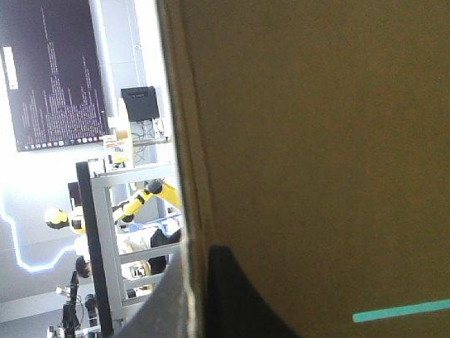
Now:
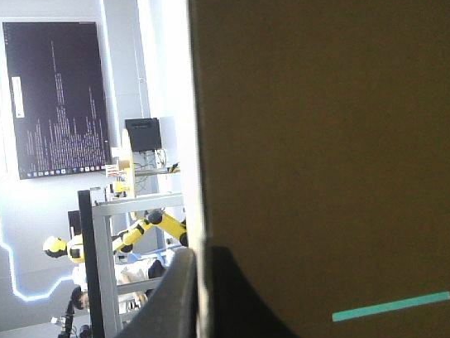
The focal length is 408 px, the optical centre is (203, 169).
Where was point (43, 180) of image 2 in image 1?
[41, 152]
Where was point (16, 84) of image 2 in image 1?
[8, 55]
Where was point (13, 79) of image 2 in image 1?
[5, 49]
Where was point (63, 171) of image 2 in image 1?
[60, 142]
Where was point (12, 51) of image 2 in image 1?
[2, 20]
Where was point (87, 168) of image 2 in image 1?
[84, 139]
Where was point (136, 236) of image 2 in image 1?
[137, 206]
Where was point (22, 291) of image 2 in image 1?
[27, 261]
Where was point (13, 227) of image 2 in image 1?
[13, 199]
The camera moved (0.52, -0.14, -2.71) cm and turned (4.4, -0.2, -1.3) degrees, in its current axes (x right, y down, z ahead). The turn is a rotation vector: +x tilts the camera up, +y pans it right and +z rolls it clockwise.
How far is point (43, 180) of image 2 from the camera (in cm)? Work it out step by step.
Same point in image 1: (41, 152)
Lens distortion: small
Corrected for the turn = (41, 152) rotated by (-4.4, 0.2, 1.3) degrees = (43, 180)
Parallax in x = 43 - 43 = 0 px, too small to triangulate
Estimated depth: about 465.4 cm
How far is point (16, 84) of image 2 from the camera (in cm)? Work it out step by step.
Same point in image 1: (8, 55)
Lens distortion: small
Corrected for the turn = (8, 55) rotated by (-4.4, 0.2, 1.3) degrees = (16, 84)
Parallax in x = 16 - 16 = 0 px, too small to triangulate
Estimated depth: about 456.0 cm
